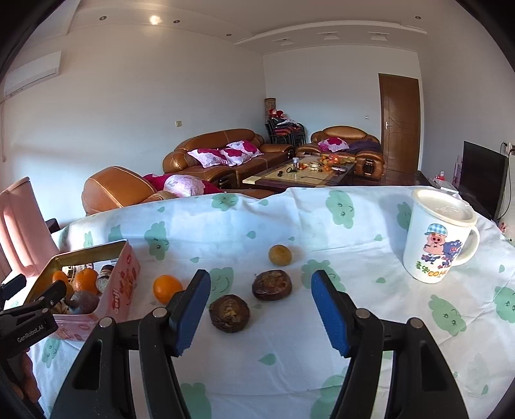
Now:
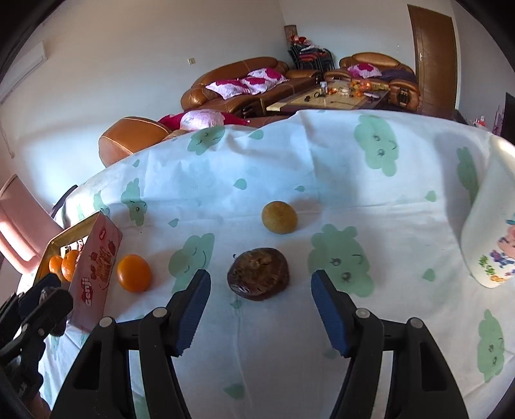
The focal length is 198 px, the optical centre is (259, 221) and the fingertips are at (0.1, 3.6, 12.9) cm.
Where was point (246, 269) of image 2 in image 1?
[268, 278]
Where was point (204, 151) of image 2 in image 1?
[227, 209]
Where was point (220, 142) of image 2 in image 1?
[237, 205]
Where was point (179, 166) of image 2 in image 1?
[205, 217]
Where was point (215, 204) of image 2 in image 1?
[231, 248]
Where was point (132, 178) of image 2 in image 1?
[157, 220]
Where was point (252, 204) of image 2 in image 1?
[259, 249]
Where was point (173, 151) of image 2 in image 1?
[199, 205]
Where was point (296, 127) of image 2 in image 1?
[290, 199]
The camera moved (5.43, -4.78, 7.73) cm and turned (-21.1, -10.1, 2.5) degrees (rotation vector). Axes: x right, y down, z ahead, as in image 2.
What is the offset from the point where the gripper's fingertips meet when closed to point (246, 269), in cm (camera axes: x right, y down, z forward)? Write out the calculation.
In image 1: (268, 278)
Lens distortion: small
Without the rotation = (268, 278) rotated by (21.1, 10.1, -2.5) degrees = (304, 203)
Disparity in y = 203 - 269 = -66 px
Pixels from centre = 203 - 221 = -18 px
Depth = (focal length · move down - pixels from centre · move ahead) / disparity = (198 · (-4.78) - (-18) · 7.73) / (-66) = (-946.44 - (-139.14)) / (-66) = -807.3 / (-66) = 12.2 cm
Right of the camera = (x - centre x) · depth / focal length = (246 - 259) · 12.2 / 198 = -0.8 cm
Down from the camera = (y - centre y) · depth / focal length = (269 - 221) · 12.2 / 198 = 3.0 cm
From the fingertips = (right, down, depth) - fingertips = (-0.8, 3.0, 12.2) - (0.1, 3.6, 12.9) = (-0.9, -0.6, -0.7) cm
Between the fingers? yes
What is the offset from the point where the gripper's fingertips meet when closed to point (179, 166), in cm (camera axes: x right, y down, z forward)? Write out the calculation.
In image 1: (205, 217)
Lens distortion: too large to triangulate
Estimated depth ≈ 19.3 cm
Right of the camera ≈ -8.6 cm
Down from the camera ≈ -5.9 cm
From the fingertips = (right, down, depth) - fingertips = (-8.6, -5.9, 19.3) - (0.1, 3.6, 12.9) = (-8.7, -9.5, 6.4) cm
Between the fingers? no
